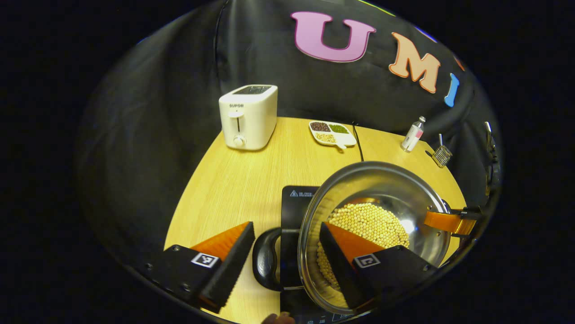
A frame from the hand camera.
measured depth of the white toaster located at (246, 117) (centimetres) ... 28.2
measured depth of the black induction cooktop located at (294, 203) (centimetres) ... 19.6
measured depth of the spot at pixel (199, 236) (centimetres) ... 17.7
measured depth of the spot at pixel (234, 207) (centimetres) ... 23.4
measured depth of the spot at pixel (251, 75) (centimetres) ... 43.6
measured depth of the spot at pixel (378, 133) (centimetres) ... 52.0
